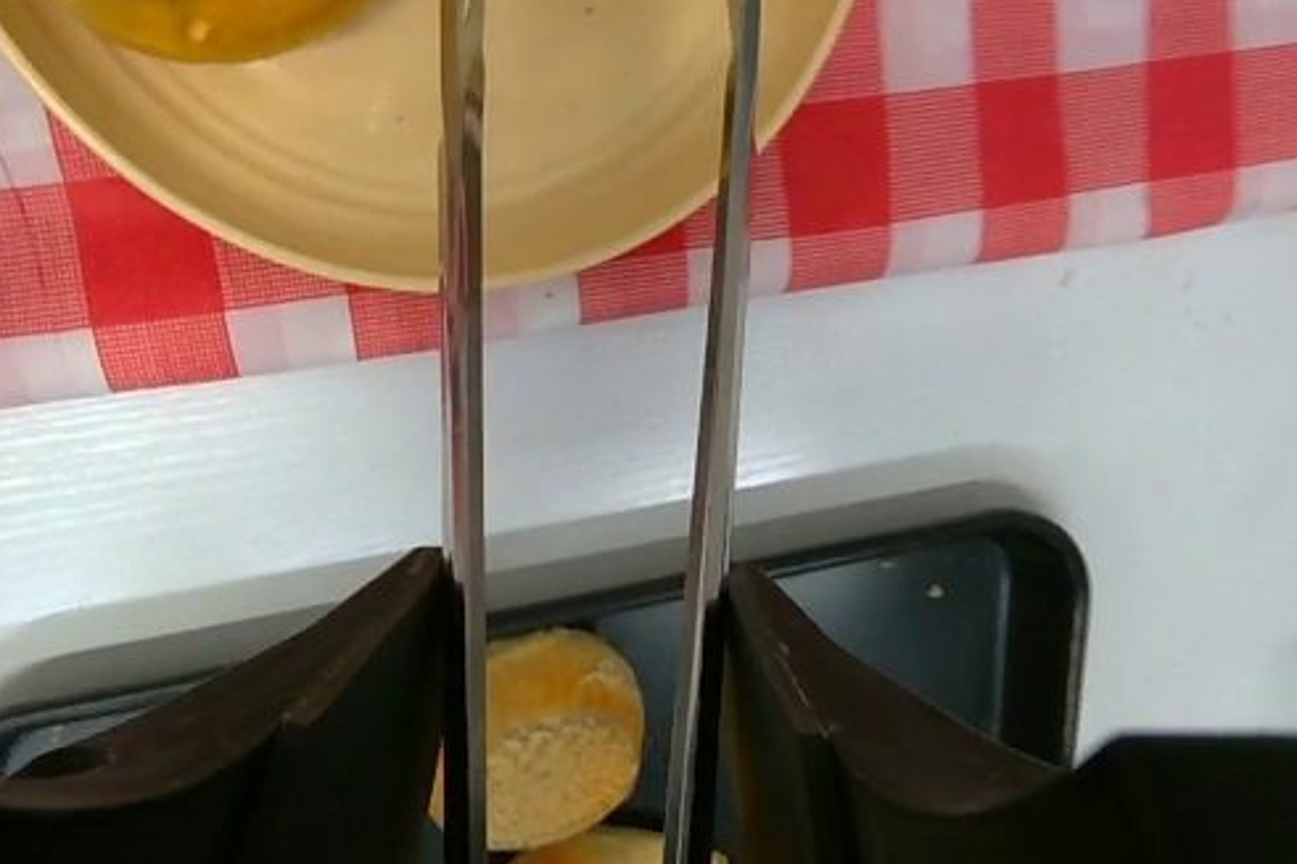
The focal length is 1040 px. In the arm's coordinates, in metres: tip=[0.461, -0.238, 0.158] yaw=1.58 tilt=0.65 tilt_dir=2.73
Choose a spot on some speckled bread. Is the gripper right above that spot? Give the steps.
Speckled bread: at (566, 722)
Spot straight below the gripper: (450, 382)
Gap right in the picture ≈ 0.021 m
Gap up in the picture ≈ -0.082 m
Picture right, in the arm's axes = (cos(yaw), sin(yaw)) = (cos(1.58), sin(1.58)) = (-0.009, 1.000)
Picture up, in the arm's axes = (-sin(yaw), cos(yaw)) = (-1.000, -0.009)
Move = gap right × picture right + gap up × picture up = 0.021 × (-0.009, 1.000) + (-0.082) × (-1.000, -0.009) = (0.082, 0.022) m
Goal = tip + move = (0.461, -0.238) + (0.082, 0.022) = (0.543, -0.216) m
Distance to move = √(0.082² + 0.022²) = 0.085 m
Lined up (within 0.02 m)? 0.085 ≥ 0.02, so no
